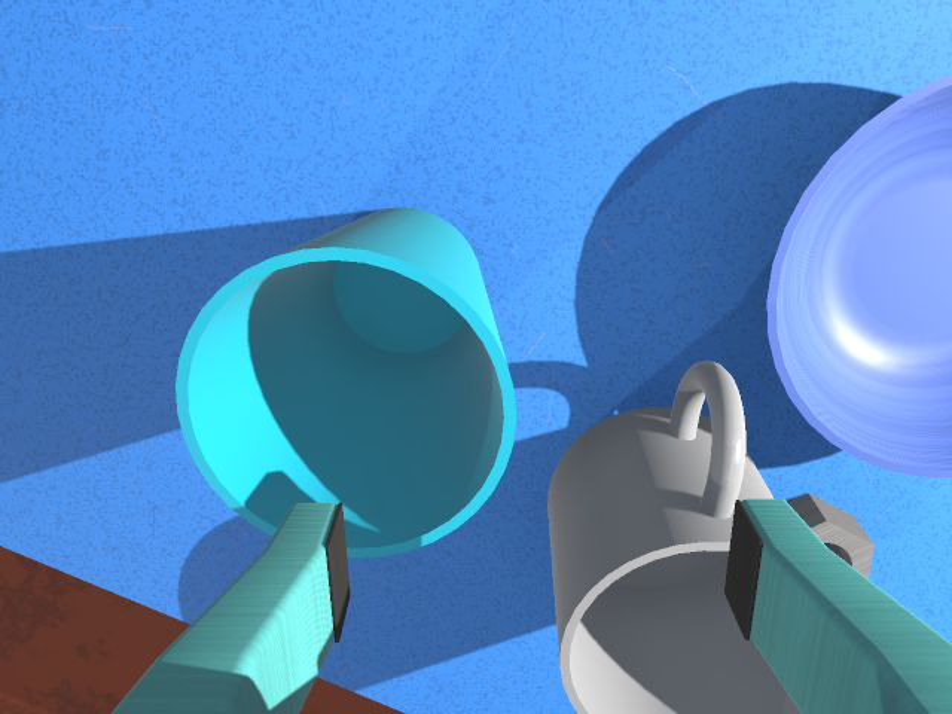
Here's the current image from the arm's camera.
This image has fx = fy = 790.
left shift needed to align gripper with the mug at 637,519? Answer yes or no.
No
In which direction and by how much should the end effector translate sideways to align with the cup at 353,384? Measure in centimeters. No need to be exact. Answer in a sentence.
Lining my fingers up with the cup at 353,384 takes a sideways move of 6 centimeters left.
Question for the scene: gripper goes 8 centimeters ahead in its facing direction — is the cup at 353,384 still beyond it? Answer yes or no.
Yes
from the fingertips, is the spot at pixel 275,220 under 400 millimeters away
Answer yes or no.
Yes
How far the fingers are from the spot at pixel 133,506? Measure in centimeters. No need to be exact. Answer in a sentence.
The Euclidean distance from the gripper fingertips to the spot at pixel 133,506 is 24 centimeters.
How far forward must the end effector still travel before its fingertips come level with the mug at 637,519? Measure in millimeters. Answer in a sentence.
Ignoring sideways offset, the mug at 637,519 is ahead of the fingertips along the approach axis by 78 millimeters.
